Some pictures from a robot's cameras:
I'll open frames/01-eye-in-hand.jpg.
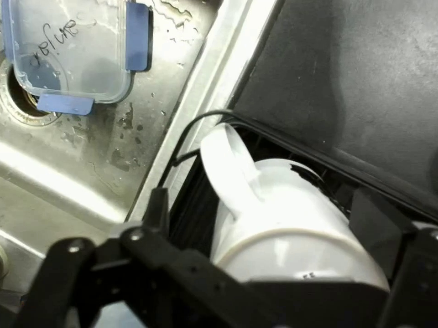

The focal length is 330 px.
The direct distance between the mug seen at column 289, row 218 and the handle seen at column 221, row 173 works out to 4.3 cm.
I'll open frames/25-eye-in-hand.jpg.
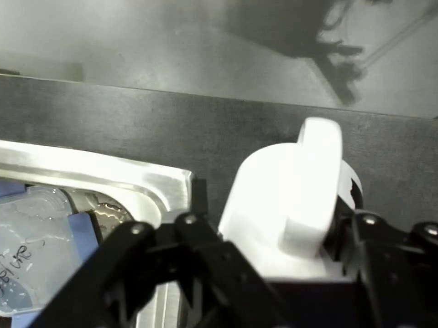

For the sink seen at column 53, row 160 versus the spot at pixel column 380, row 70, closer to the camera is the sink seen at column 53, row 160.
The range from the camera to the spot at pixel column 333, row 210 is 14.2 cm.
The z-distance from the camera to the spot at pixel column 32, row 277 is 44.1 cm.
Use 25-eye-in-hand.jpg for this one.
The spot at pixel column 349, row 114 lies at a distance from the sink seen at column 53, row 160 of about 24.6 cm.
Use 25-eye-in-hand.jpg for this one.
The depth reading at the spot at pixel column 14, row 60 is 115.1 cm.
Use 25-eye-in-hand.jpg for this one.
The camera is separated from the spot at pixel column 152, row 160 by 27.9 cm.
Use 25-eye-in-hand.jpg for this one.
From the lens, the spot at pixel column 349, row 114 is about 26.2 cm away.
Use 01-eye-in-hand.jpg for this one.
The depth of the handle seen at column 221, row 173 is 17.4 cm.
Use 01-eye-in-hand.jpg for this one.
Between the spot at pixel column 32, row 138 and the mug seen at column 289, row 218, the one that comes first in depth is the mug seen at column 289, row 218.
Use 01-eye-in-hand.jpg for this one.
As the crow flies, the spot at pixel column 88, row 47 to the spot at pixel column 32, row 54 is 8.2 cm.
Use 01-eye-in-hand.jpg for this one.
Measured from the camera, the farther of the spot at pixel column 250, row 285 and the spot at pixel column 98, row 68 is the spot at pixel column 98, row 68.
